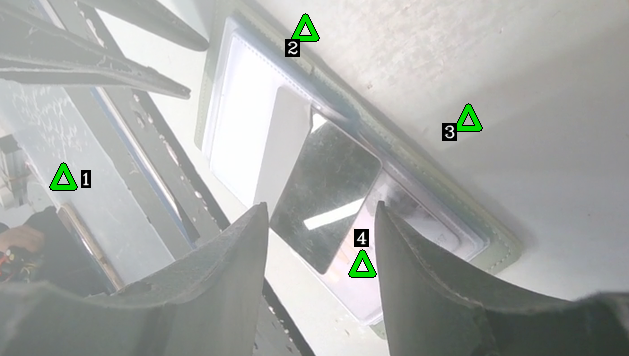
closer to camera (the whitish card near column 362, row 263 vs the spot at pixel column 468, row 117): the spot at pixel column 468, row 117
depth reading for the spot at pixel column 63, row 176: 534 mm
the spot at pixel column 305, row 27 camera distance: 148 mm
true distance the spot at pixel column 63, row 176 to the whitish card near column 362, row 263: 512 mm
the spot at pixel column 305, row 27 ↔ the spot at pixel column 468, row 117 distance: 71 mm
